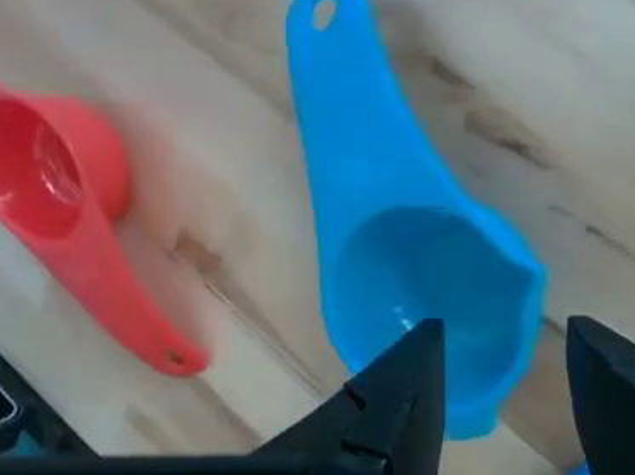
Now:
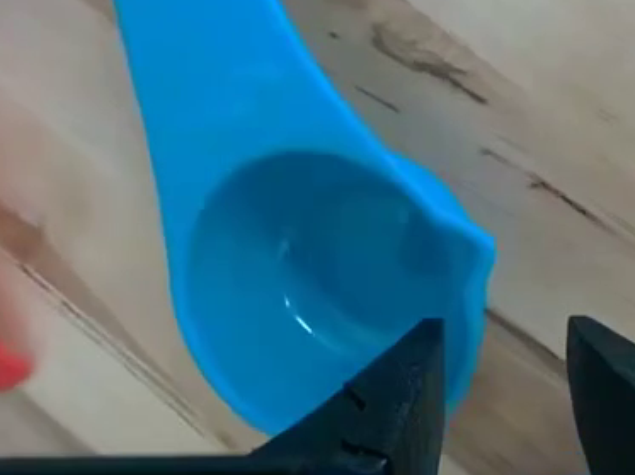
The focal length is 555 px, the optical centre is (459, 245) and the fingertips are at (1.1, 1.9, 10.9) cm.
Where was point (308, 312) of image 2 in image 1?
[415, 320]
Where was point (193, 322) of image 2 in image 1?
[337, 324]
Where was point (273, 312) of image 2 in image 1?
[390, 318]
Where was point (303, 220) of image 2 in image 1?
[414, 255]
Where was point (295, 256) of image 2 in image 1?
[407, 280]
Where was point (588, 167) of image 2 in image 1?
[626, 216]
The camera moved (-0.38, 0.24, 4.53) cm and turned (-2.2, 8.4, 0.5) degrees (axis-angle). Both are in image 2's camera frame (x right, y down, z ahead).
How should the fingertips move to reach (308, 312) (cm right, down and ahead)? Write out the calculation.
Same point in image 1: (415, 320)
Lens distortion: small
Without the rotation = (415, 320) rotated by (2.2, -8.4, -0.5) degrees = (333, 301)
Parallax in x = 333 - 308 = 25 px
Pixels from centre = 333 - 459 = -126 px
Depth = (focal length · move right - pixels from centre · move ahead) / parallax = (555 · (-0.38) - (-126) · 4.53) / 25 = (-210.9 - (-570.78)) / 25 = 359.88 / 25 = 14.4 cm
Right of the camera = (x - centre x) · depth / focal length = (308 - 459) · 14.4 / 555 = -3.9 cm
Down from the camera = (y - centre y) · depth / focal length = (312 - 245) · 14.4 / 555 = 1.7 cm
From the fingertips = (right, down, depth) - fingertips = (-3.9, 1.7, 14.4) - (1.1, 1.9, 10.9) = (-5.0, -0.2, 3.5) cm
Would closing now pinch that exact spot? no
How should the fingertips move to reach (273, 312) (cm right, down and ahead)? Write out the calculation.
Same point in image 1: (390, 318)
Lens distortion: small
Without the rotation = (390, 318) rotated by (2.2, -8.4, -0.5) degrees = (306, 299)
Parallax in x = 306 - 273 = 33 px
Pixels from centre = 306 - 459 = -153 px
Depth = (focal length · move right - pixels from centre · move ahead) / parallax = (555 · (-0.38) - (-153) · 4.53) / 33 = (-210.9 - (-693.09)) / 33 = 482.19 / 33 = 14.6 cm
Right of the camera = (x - centre x) · depth / focal length = (273 - 459) · 14.6 / 555 = -4.9 cm
Down from the camera = (y - centre y) · depth / focal length = (312 - 245) · 14.6 / 555 = 1.8 cm
From the fingertips = (right, down, depth) - fingertips = (-4.9, 1.8, 14.6) - (1.1, 1.9, 10.9) = (-6.0, -0.1, 3.7) cm
Would closing now pinch that exact spot? no
